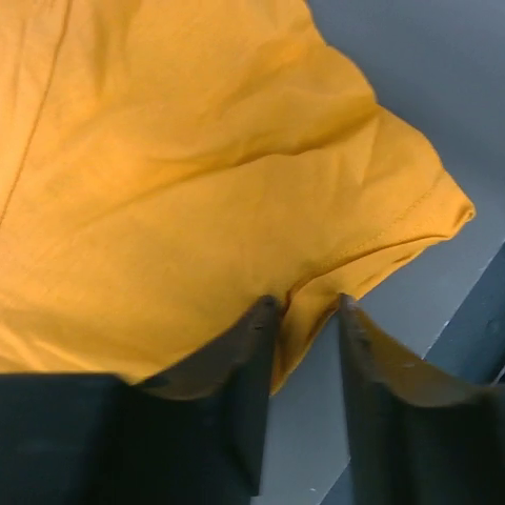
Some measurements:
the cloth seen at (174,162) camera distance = 0.142 metres
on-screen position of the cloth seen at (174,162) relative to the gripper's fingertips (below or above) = above
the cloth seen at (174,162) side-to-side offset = left 0.046 metres
